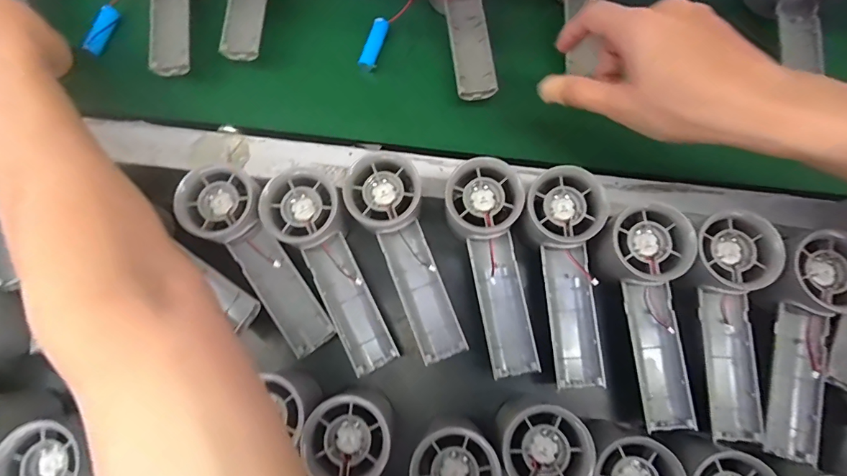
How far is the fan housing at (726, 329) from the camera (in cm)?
29.1
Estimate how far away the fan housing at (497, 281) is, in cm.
30.6
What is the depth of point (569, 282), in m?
0.277
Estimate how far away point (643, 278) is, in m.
0.271
